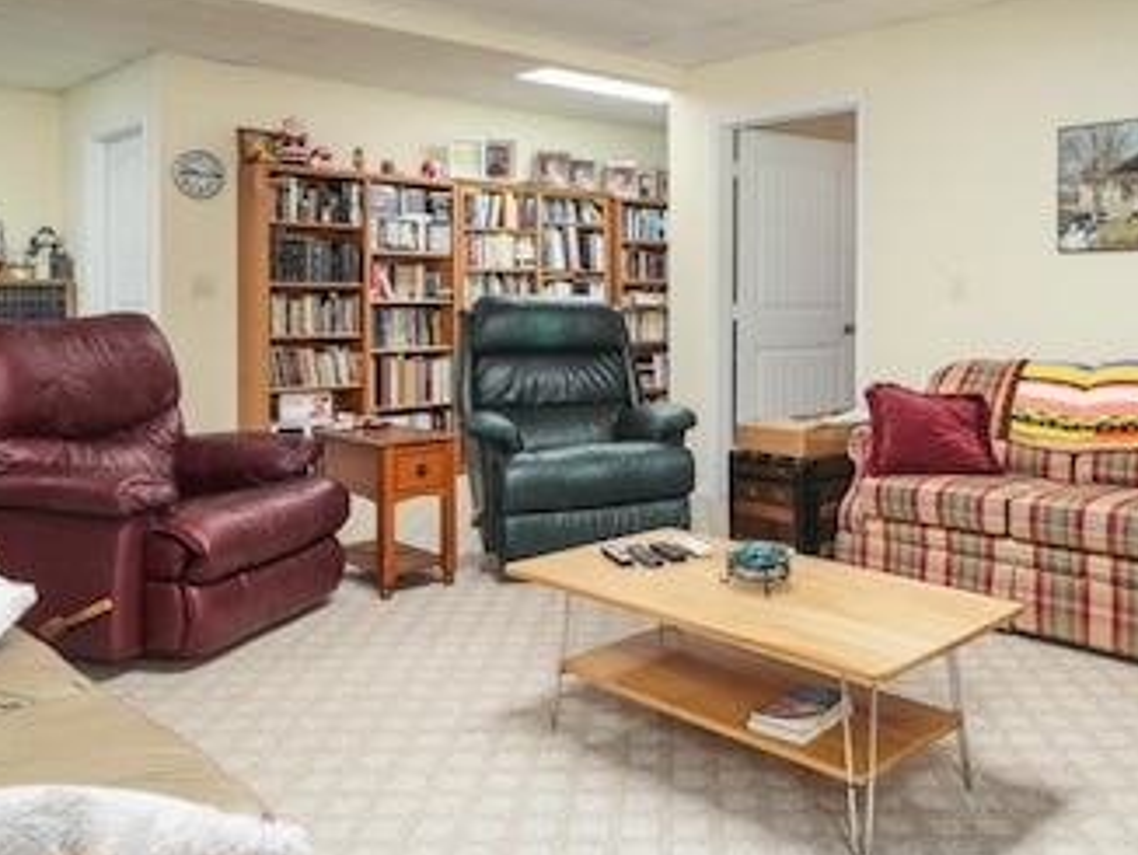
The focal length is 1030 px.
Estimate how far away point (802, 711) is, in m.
2.160
